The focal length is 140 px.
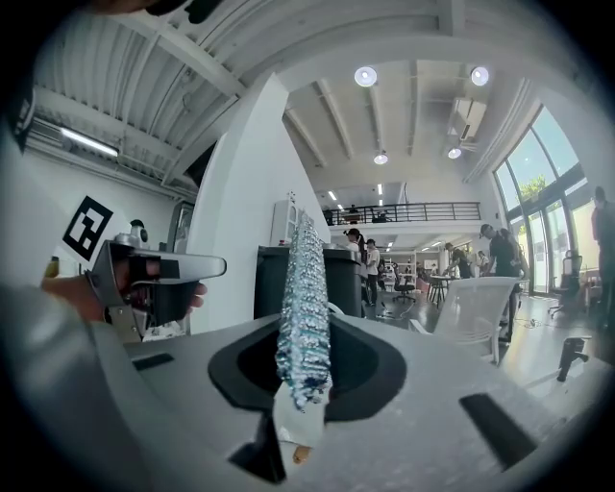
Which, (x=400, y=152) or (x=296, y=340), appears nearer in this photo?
(x=296, y=340)

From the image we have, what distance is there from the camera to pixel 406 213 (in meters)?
5.158

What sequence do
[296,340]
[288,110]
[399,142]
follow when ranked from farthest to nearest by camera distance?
[399,142], [288,110], [296,340]

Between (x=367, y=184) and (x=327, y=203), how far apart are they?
2.083m

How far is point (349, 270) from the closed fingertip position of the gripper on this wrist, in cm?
59.7

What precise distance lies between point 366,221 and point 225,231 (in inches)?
248.23

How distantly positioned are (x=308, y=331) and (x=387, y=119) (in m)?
5.818

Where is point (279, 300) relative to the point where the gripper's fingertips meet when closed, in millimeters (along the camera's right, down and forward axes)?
(-150, 241, 577)

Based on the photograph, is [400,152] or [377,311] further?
[400,152]

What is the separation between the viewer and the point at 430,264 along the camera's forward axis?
471.6cm

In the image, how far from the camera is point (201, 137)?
1.338 meters

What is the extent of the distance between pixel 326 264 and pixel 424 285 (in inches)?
221.04

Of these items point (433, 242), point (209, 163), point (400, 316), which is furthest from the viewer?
point (433, 242)

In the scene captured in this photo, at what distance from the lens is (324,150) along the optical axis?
18.231ft

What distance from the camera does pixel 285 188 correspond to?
2.538 m

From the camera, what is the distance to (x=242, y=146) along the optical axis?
0.586 metres

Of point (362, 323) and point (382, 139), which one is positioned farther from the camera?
point (382, 139)

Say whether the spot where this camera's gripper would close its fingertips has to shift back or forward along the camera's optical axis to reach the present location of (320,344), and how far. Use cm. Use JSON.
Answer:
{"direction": "back", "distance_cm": 4.0}

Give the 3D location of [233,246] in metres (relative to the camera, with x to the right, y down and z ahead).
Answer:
(-0.325, 0.021, 0.571)

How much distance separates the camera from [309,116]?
3.981 meters

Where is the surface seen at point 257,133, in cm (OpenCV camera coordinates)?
(-29.7, -60.3, 66.4)

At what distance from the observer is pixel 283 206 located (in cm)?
219.3

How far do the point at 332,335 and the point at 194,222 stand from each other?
1.552 meters

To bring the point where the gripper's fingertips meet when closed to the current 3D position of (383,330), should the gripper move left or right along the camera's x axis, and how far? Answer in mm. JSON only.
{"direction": "right", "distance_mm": 48}

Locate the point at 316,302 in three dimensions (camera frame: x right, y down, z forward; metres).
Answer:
(0.004, 0.035, 0.080)

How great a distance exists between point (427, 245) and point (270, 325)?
6865 millimetres

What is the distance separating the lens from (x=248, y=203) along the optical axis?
25.37 inches
